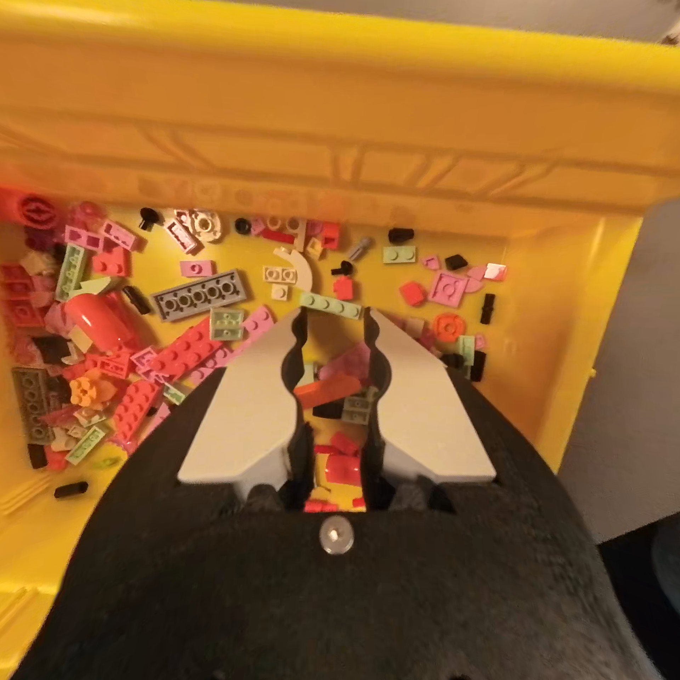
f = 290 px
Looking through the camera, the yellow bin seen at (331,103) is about 56 mm away.
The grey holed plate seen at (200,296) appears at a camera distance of 151 mm.
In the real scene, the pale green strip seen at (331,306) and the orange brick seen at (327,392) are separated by 47 mm, point to point.
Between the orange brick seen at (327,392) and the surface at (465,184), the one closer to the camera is the surface at (465,184).
